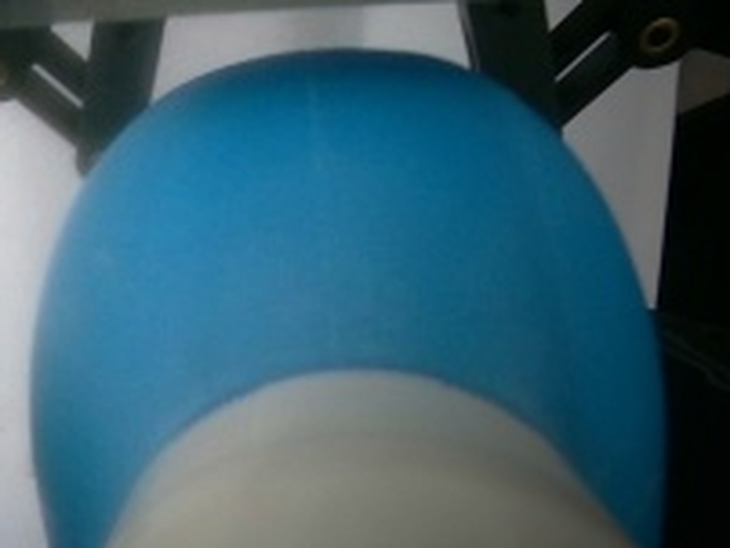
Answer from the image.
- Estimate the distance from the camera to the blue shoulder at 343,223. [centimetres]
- About 7.3 cm
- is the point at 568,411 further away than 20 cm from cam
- No
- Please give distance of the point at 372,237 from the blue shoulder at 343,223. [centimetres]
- About 0.3 cm
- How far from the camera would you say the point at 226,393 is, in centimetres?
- About 6.6 cm
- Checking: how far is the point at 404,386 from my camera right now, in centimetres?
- About 6.5 cm
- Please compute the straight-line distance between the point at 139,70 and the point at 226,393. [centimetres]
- About 7.1 cm
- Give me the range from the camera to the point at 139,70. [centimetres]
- About 11.9 cm
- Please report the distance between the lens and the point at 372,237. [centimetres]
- About 7.3 cm
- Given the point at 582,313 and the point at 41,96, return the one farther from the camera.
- The point at 41,96
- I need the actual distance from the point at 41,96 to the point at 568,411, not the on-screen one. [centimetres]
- About 9.3 cm
